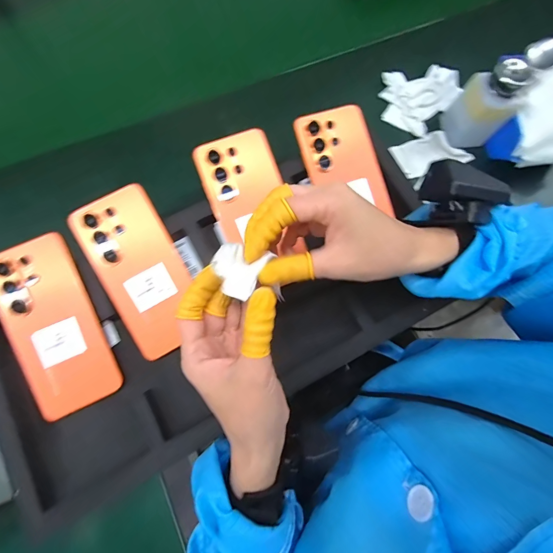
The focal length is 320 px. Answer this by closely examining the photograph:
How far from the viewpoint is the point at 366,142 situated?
35.0cm

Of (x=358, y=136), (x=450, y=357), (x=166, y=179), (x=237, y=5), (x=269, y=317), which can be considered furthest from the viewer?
(x=237, y=5)

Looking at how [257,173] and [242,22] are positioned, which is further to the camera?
[242,22]

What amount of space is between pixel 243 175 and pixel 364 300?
18.4 cm

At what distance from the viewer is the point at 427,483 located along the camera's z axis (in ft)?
0.693

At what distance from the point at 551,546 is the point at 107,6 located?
978 mm

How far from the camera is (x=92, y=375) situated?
0.310 metres

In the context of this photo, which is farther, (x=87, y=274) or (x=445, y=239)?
(x=87, y=274)

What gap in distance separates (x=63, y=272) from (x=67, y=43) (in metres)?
0.636

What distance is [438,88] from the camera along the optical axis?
1.424 ft

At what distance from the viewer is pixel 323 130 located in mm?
347

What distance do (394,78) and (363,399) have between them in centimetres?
43.2

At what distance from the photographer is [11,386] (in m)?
0.300

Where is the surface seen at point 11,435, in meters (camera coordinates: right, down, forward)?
(-0.243, 0.146, 0.287)

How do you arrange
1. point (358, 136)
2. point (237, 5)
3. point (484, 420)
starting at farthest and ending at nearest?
point (237, 5)
point (358, 136)
point (484, 420)

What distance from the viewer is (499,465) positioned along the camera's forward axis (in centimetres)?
20.3

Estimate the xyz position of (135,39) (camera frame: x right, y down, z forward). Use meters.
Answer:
(-0.314, -0.526, 0.682)

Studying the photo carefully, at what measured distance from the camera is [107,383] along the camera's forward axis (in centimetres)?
31.1

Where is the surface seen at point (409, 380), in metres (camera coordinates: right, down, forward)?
(0.132, 0.102, 0.318)

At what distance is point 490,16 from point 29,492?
87.2 cm

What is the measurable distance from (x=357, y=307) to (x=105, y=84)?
76.1cm

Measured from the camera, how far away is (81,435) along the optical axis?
316 mm
